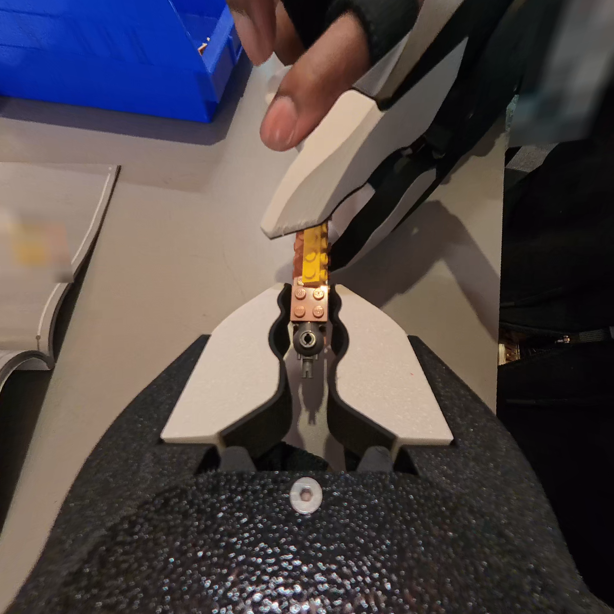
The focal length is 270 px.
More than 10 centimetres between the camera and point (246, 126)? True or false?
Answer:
true
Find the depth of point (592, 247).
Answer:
approx. 18.3 centimetres
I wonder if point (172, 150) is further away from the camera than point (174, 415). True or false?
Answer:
true
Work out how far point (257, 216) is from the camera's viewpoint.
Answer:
approx. 24.8 centimetres
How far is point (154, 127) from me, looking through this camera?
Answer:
approx. 28.6 centimetres
